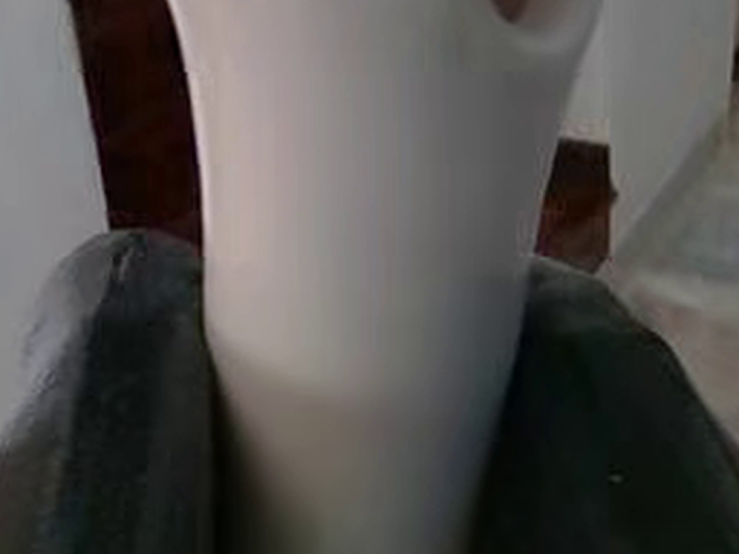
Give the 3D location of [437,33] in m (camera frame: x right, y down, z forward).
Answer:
(0.003, -0.012, 0.059)

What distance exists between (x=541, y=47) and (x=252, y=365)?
0.02 meters

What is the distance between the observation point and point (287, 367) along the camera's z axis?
0.07 m

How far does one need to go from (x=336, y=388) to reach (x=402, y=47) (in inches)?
0.82

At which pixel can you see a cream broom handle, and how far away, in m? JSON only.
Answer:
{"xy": [370, 99], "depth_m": 0.060}

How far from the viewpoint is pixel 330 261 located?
65mm

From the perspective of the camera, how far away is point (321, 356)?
0.223ft

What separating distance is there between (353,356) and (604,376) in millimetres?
15

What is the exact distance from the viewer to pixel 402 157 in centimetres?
6.2

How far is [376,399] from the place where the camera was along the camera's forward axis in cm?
7.0

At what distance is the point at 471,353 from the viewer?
71mm

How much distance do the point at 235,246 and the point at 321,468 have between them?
0.59 inches

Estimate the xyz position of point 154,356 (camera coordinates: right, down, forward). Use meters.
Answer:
(-0.012, 0.004, 0.066)

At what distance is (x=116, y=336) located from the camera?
66 mm

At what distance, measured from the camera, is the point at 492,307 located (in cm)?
7.0
